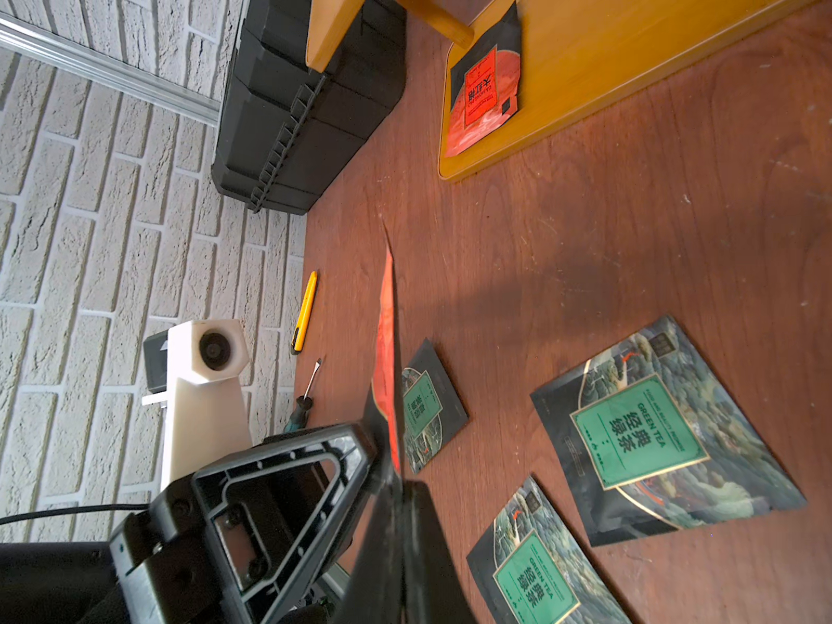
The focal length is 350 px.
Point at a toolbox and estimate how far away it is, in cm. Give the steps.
Pixel: (298, 118)
Edges: (225, 89), (386, 115)
Span in the image = sqrt((386 - 225)^2 + (115 - 89)^2) = 163 px
Real span: about 20.9 cm
Depth = focal length * real span / span in the image = 350 * 20.9 / 163 = 44.9 cm
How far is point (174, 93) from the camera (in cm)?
68.9
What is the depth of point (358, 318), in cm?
46.8
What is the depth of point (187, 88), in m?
0.701
